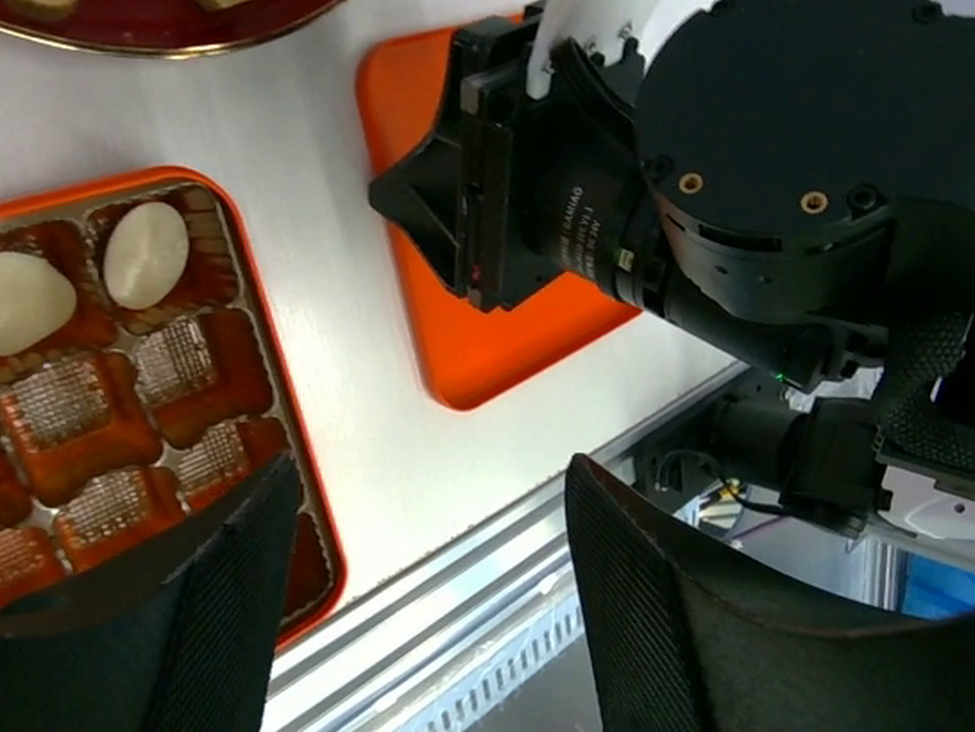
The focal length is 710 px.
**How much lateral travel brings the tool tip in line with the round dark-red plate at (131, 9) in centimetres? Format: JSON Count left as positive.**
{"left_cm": 10.7}

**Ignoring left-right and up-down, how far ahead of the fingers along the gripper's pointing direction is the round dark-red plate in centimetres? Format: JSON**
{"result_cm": 18.1}

